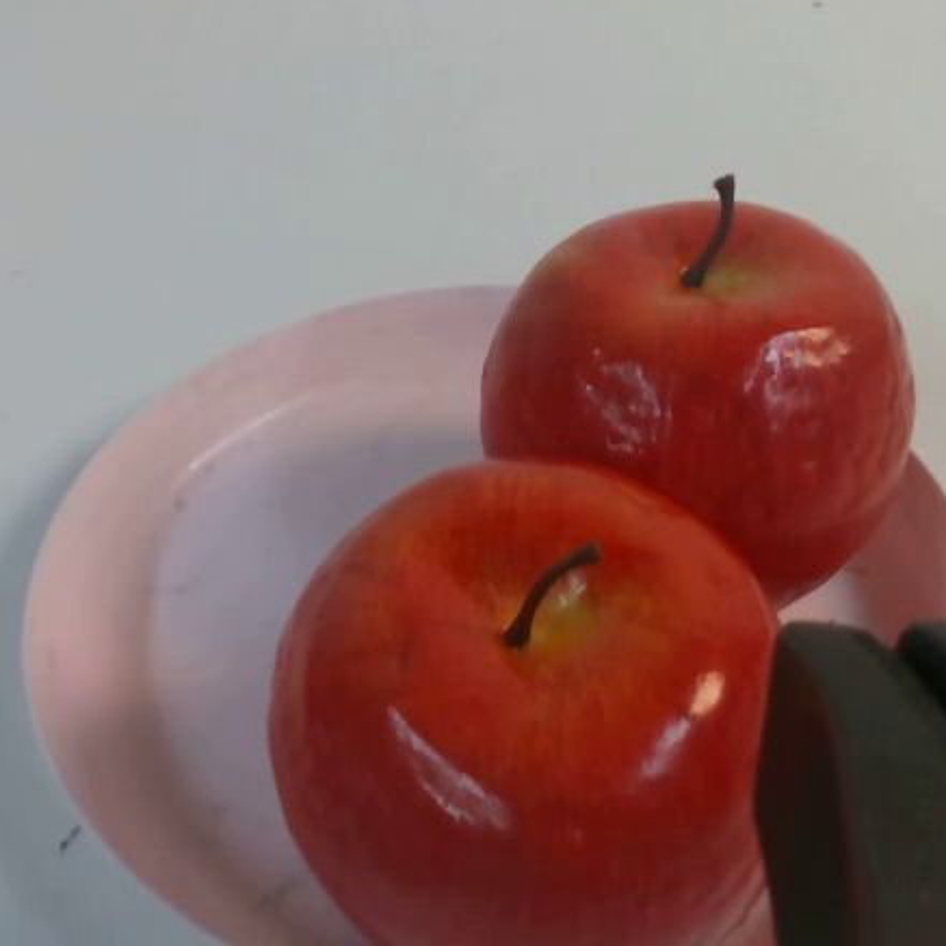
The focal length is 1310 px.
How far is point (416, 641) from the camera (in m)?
0.18
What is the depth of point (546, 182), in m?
0.40
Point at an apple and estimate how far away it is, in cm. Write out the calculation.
Position in the image: (708, 351)
Opposite edges: (530, 274), (904, 469)
Size in the image = sqrt((904 - 530)^2 + (469 - 274)^2) = 422 px
True size ≈ 7.6 cm
Depth = focal length * true size / size in the image = 1310 * 7.6 / 422 = 23.6 cm
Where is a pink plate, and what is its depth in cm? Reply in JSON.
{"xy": [189, 535], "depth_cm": 29.5}
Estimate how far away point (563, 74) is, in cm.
45.2
